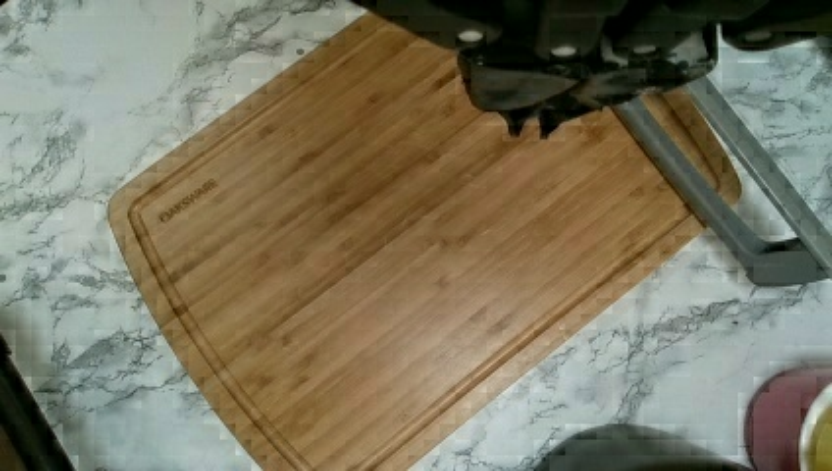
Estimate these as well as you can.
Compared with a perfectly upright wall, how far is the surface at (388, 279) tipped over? About 89 deg.
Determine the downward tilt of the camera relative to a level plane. About 81 deg.
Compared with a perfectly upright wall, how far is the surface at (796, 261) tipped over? About 20 deg.
